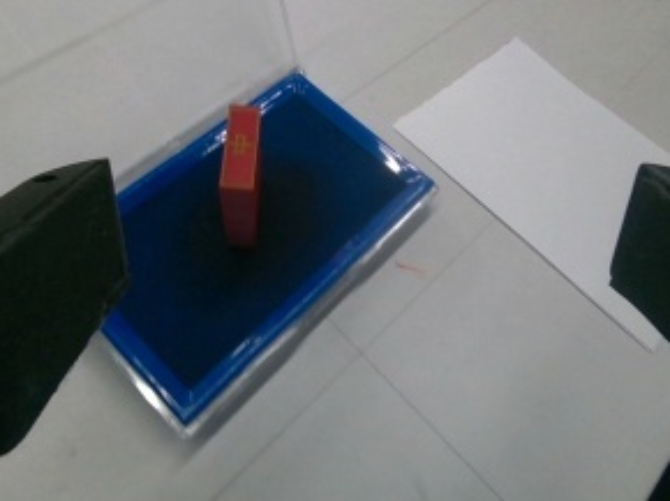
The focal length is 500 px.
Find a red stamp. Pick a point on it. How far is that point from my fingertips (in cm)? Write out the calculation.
Where the fingertips would meet: at (357, 202), depth ≈ 10.8 cm
Red stamp: at (239, 174), depth ≈ 15.2 cm
Ahead = object depth - fingertip depth = 15.2 - 10.8 = 4.4 cm
Right of the fingertips ≈ -3.4 cm
Down from the fingertips ≈ -1.0 cm
Straight-line distance = sqrt(ahead^2 + right^2 + down^2) = sqrt(4.4^2 + (-3.4)^2 + (-1.0)^2) = 5.6 cm
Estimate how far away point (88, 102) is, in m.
0.204
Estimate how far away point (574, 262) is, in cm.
22.0
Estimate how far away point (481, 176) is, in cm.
23.5
